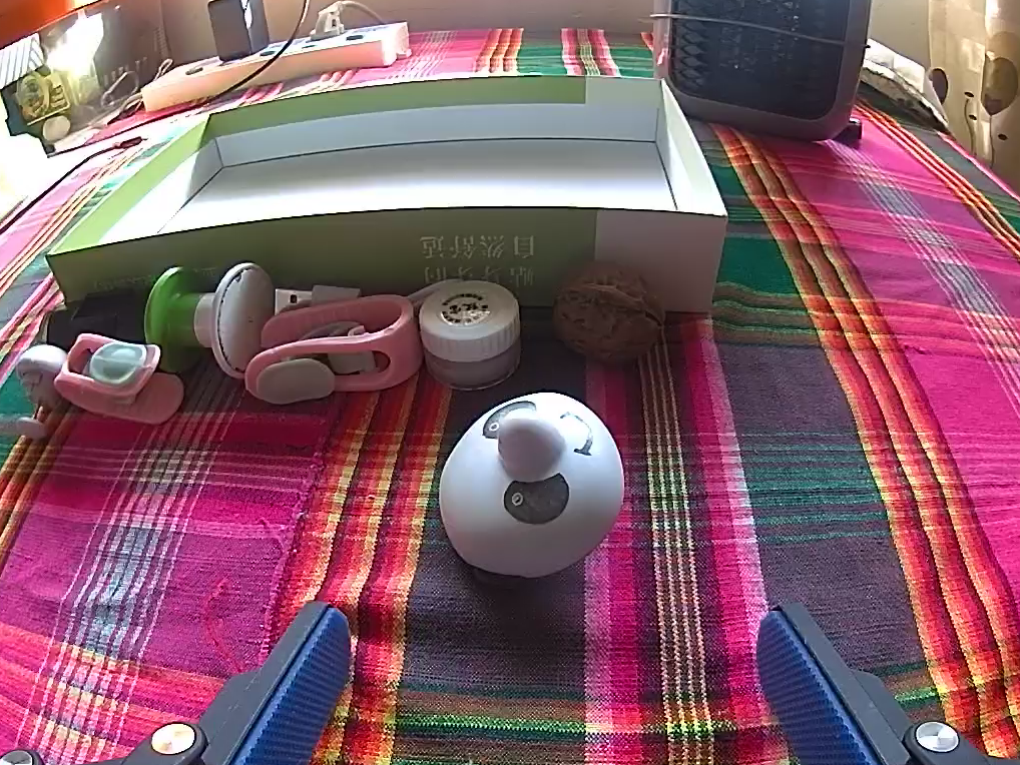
Using only one horizontal arrow key, which one, right or left, walks a crosshair from the white jar onto the pink toy at (117, 377)? left
Does the white jar fail to be nearer the camera than the grey fan heater? no
Using only one horizontal arrow key, which one, right or left, walks a crosshair from the grey fan heater onto the white egg-shaped panda toy at (530, 486)? left
If you crop this photo a little at a time from the top edge, which of the walnut or the white egg-shaped panda toy at (530, 486) gets cut off first? the walnut
From the camera's view, to catch the white jar before it topples sideways into the grey fan heater, put the support on its right or left side? right
If the pink clip were pushed a little toward the left edge of the frame, would it get farther from the centre? yes
